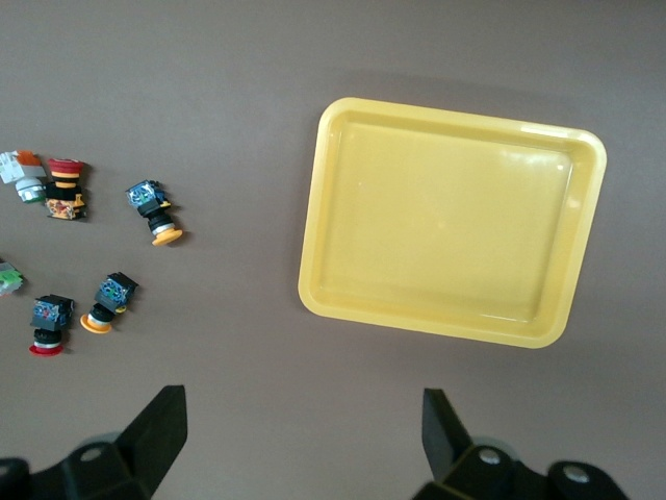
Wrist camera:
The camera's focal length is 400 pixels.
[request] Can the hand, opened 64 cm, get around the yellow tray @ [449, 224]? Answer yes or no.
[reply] yes
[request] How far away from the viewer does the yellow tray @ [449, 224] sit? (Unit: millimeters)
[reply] 499 mm
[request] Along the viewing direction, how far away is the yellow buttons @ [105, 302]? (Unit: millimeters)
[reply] 520 mm
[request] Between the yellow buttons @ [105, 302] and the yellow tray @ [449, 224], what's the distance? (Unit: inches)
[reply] 17.8 in
